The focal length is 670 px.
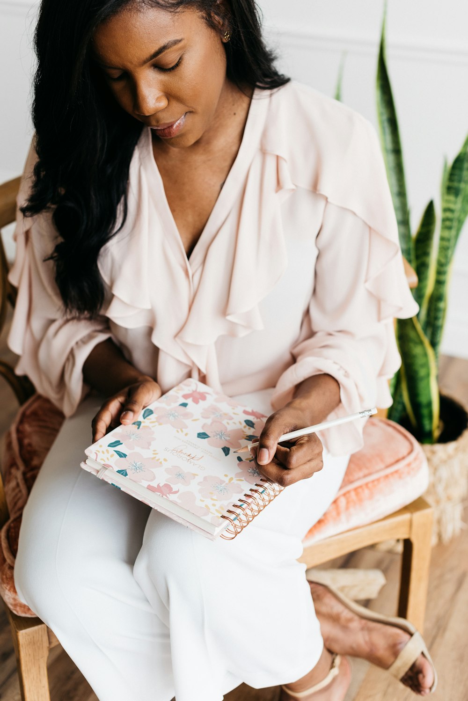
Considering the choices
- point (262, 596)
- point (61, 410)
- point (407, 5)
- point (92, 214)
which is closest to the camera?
point (262, 596)

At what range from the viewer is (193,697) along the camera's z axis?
1.04 m

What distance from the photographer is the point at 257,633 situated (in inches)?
40.1

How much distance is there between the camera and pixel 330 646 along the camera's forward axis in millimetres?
1303

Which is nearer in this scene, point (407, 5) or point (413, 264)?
point (413, 264)

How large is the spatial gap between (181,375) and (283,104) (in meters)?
0.53

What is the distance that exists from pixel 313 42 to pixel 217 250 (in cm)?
130

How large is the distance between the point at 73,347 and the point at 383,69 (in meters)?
0.89

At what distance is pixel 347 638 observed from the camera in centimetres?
130

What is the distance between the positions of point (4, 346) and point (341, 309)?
1.84 meters

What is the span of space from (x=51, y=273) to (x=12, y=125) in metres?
1.82

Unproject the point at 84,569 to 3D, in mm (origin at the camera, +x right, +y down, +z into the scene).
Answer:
(-231, 339, 1041)

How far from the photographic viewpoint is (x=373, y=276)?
121cm

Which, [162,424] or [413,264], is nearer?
[162,424]

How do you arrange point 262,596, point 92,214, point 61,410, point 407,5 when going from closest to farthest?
point 262,596, point 92,214, point 61,410, point 407,5

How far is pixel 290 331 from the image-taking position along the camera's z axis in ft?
4.23

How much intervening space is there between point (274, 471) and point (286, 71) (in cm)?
167

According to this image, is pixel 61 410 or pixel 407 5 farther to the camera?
pixel 407 5

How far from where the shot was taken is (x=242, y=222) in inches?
46.3

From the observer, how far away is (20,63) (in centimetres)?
266

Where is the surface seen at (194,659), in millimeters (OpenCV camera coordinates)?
(-60, 470, 1026)

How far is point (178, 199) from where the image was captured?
123cm

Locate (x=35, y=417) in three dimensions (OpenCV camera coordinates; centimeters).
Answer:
(-42, 14, 144)
